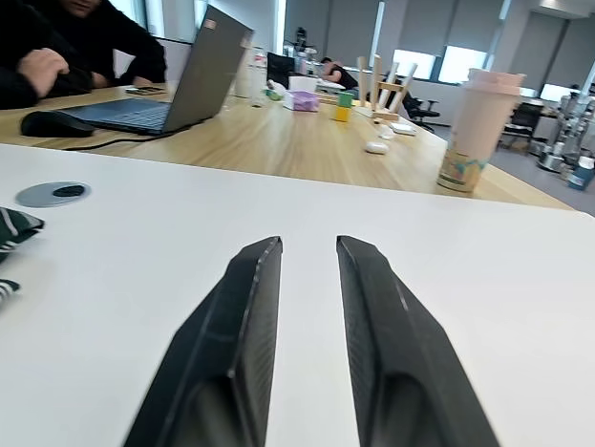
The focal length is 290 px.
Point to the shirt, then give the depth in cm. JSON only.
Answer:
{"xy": [7, 230], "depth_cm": 19.9}

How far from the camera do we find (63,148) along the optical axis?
18.06 inches

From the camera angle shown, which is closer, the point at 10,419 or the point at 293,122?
the point at 10,419

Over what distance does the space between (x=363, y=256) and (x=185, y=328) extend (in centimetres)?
4.6

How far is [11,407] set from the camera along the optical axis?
126mm

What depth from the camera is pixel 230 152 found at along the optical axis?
55.0 centimetres

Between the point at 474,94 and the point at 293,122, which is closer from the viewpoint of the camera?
the point at 474,94

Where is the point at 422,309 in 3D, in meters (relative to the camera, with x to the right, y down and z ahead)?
(0.027, 0.019, 0.062)

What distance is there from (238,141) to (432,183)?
0.396 metres

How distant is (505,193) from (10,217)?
2.133 ft

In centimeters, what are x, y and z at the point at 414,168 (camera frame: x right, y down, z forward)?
(24.5, -11.5, 61.3)

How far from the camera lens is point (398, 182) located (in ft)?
1.712

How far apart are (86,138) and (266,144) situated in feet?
1.053

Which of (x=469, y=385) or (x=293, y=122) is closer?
(x=469, y=385)

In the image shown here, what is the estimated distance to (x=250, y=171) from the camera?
1.575 ft

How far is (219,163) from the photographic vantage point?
49.2 cm

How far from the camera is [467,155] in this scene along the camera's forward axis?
1.479ft

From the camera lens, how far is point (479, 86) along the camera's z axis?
0.418 meters
